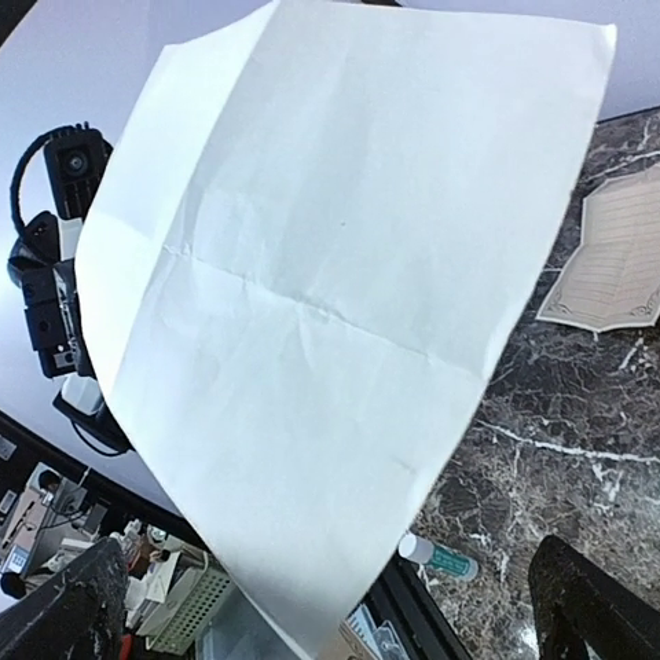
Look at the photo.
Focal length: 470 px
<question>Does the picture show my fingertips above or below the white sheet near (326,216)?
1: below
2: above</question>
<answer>1: below</answer>
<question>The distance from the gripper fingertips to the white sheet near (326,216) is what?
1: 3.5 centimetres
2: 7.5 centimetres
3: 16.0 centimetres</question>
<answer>2: 7.5 centimetres</answer>
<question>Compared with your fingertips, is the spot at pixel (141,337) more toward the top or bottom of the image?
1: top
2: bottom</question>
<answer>1: top</answer>
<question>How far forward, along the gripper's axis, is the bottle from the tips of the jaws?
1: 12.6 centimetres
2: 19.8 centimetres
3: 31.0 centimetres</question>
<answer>2: 19.8 centimetres</answer>
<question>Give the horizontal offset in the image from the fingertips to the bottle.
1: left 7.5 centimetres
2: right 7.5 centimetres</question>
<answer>2: right 7.5 centimetres</answer>
